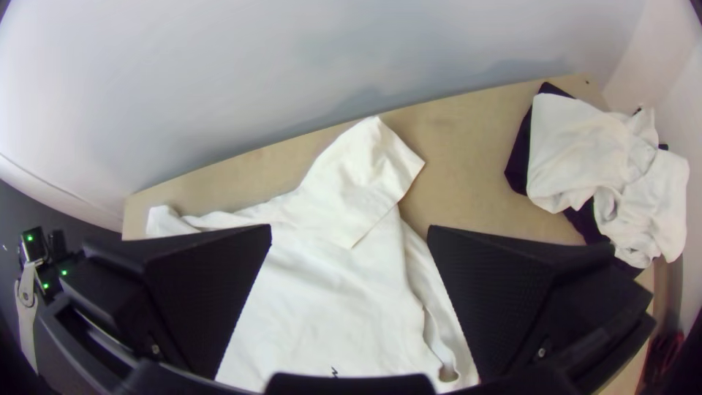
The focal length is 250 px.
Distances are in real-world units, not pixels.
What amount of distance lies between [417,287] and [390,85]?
295mm

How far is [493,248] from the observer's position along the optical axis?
6.2 cm

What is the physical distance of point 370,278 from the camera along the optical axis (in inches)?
10.39

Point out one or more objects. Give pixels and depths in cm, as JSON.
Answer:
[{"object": "sleeve", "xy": [359, 175], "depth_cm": 30.3}]

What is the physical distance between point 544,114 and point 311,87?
0.320m

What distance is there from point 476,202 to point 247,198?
34.0 cm

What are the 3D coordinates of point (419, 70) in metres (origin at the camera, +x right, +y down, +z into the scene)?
(0.104, -0.150, 0.358)

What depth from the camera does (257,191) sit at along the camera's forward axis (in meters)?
0.384

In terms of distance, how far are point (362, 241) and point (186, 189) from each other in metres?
0.407

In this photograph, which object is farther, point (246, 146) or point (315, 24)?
point (246, 146)

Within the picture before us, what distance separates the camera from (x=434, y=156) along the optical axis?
31.3 cm

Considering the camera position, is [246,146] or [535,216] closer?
[535,216]

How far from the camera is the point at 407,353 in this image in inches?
8.87

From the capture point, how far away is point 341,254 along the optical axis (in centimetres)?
29.0

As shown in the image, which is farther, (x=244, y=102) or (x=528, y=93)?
(x=244, y=102)

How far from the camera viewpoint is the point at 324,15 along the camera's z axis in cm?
25.8

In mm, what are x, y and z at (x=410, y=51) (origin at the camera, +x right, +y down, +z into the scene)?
(84, -165, 324)

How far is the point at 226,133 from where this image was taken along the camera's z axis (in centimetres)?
41.9
